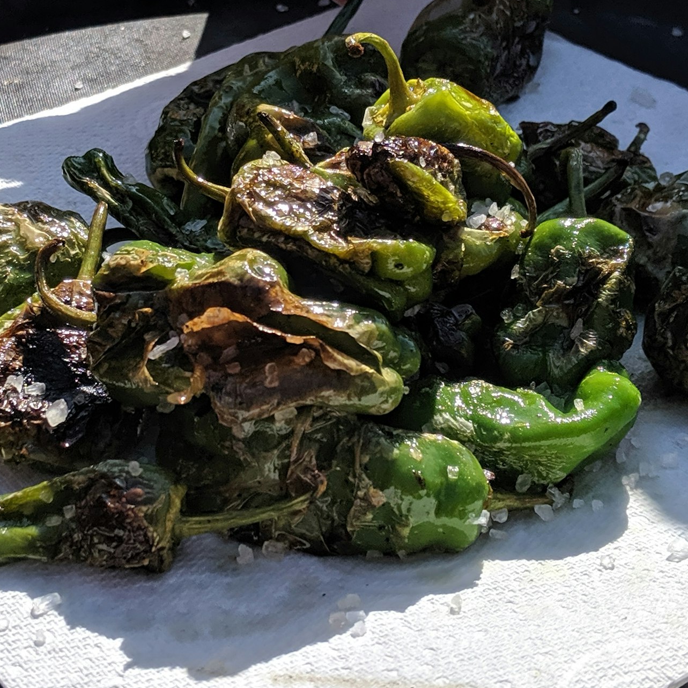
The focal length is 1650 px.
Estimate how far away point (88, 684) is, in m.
0.29
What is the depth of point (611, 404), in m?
0.34
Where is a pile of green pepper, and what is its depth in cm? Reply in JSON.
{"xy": [357, 298], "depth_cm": 34.5}
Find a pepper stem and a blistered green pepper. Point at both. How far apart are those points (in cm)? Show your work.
Pepper stem: at (238, 517), depth: about 32.2 cm
Blistered green pepper: at (73, 523), depth: about 31.8 cm
Gap in the image plane: about 3.2 cm
Depth gap = 32.2 - 31.8 = 0.4 cm
Straight-line distance = sqrt(gap in the image plane^2 + depth gap^2) = sqrt(3.2^2 + 0.4^2) = 3.2 cm
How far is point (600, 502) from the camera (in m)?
0.34
